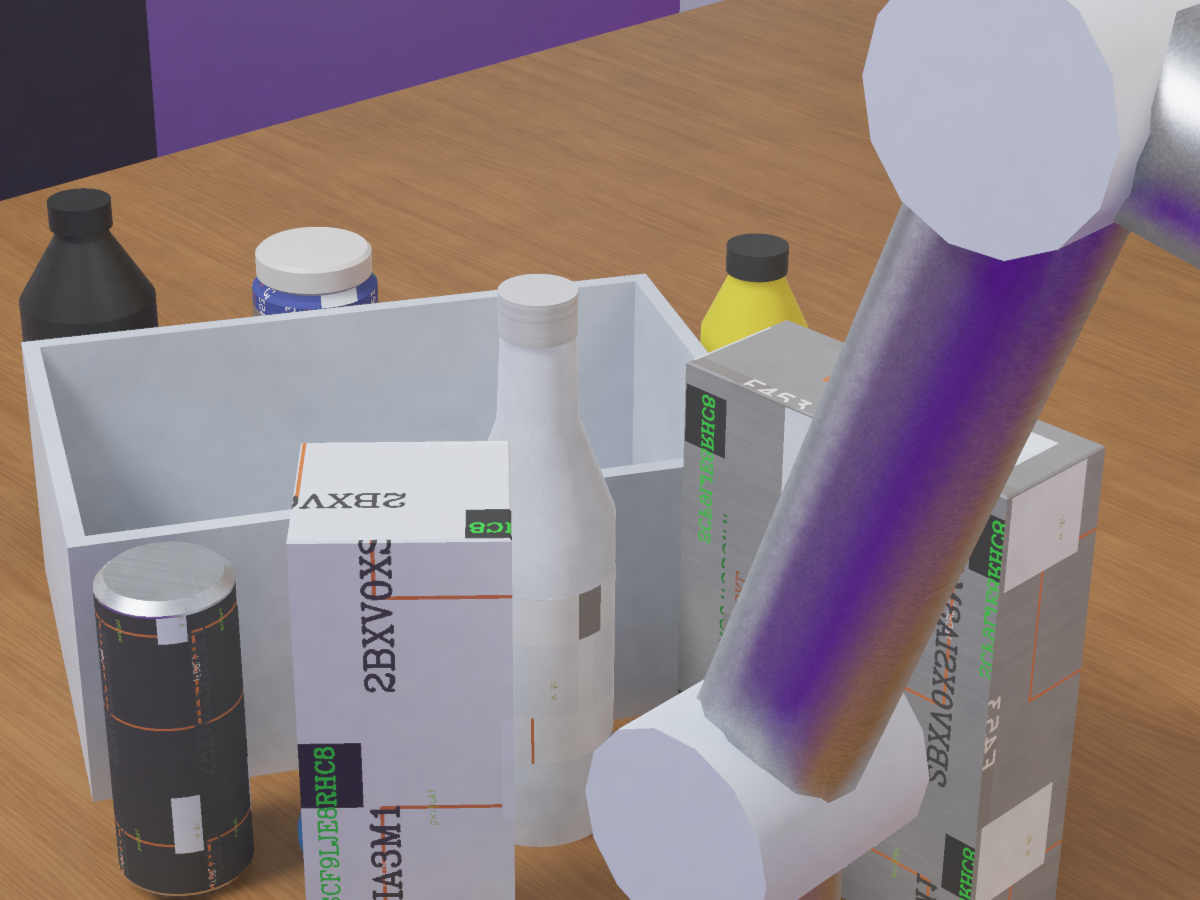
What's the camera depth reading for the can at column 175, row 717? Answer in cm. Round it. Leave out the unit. 94
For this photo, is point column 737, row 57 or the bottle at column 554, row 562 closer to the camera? bottle at column 554, row 562
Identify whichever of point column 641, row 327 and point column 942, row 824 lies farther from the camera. point column 641, row 327
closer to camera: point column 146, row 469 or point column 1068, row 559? point column 1068, row 559
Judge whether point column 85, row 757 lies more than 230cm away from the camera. no
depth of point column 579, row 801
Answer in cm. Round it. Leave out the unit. 101
